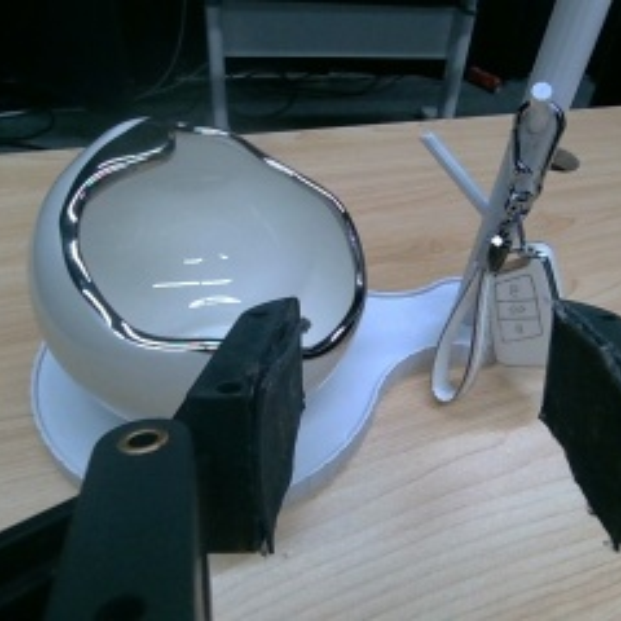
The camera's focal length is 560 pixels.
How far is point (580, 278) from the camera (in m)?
0.39
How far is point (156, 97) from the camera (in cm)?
182.8
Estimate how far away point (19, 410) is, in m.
0.27
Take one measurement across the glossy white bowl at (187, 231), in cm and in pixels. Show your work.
True span ≈ 13.3 cm
Edges: (32, 287), (356, 233)
Span in the image = √((356 - 32)² + (287 - 233)²) = 328 px
